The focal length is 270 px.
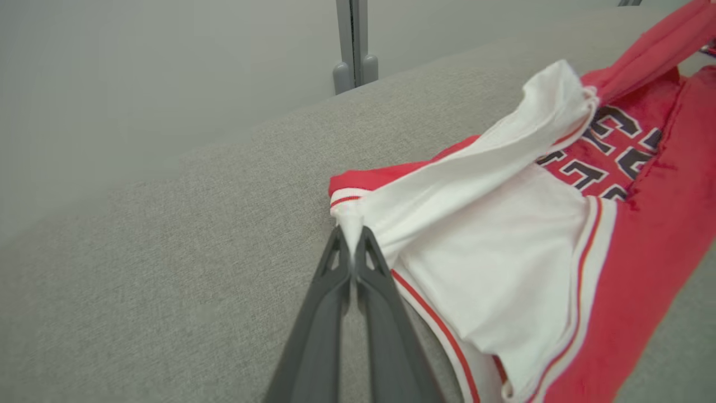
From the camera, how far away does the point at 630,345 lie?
0.141 metres

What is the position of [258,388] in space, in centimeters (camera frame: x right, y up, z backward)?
(-5.4, -9.4, -14.6)

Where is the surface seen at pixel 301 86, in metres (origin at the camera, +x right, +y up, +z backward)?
(-0.123, 0.283, -0.590)

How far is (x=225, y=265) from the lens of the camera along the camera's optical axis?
7.53 inches

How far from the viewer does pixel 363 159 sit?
0.787 feet

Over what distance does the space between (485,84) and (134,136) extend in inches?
23.76

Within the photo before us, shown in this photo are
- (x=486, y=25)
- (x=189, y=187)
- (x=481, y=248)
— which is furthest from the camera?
(x=486, y=25)

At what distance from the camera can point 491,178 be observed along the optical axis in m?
0.185

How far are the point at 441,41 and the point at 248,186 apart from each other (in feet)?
2.174

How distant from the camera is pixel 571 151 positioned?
224mm

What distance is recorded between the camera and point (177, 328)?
0.555 ft

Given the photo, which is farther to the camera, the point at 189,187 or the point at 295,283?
the point at 189,187

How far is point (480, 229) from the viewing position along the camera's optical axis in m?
0.184

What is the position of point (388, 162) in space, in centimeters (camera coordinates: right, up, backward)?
(2.6, 4.6, -23.4)

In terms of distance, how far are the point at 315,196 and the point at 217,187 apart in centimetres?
9.2

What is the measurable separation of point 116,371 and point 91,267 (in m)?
0.095

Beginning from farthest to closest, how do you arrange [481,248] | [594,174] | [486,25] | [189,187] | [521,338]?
[486,25] > [189,187] > [594,174] > [481,248] > [521,338]

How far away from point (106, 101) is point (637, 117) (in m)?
0.724

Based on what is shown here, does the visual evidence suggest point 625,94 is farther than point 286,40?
No

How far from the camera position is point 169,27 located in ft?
1.352

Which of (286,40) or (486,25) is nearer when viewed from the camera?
(286,40)

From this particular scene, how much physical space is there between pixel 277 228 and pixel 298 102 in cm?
49.0

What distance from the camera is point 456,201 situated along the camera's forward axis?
17.3 centimetres
